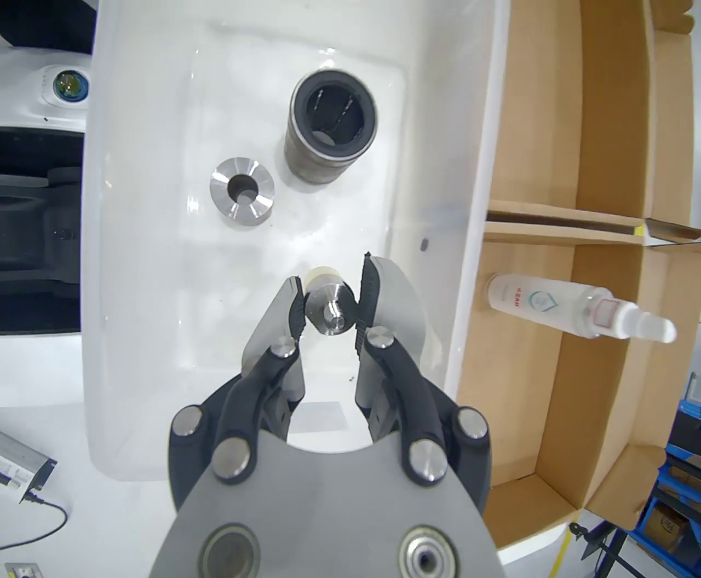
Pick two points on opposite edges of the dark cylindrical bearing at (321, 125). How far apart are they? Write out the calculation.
Real size ≈ 5.0 cm
Edge pixels: (288, 121), (376, 132)
Size in pixels = √((376 − 288)² + (132 − 121)²) = 89 px
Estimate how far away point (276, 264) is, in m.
0.218
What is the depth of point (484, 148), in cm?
14.2
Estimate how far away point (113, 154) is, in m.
0.118
